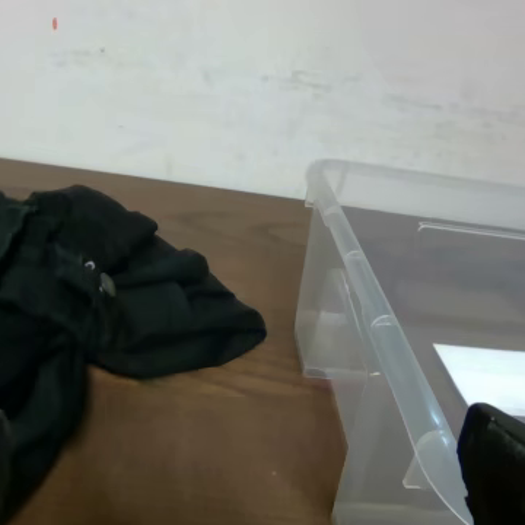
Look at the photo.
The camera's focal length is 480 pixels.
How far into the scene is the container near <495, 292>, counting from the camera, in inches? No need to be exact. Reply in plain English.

Roughly 16 inches from the viewpoint.

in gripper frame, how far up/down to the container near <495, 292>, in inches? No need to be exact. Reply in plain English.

Shift 5 inches down.

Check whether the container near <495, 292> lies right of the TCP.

yes

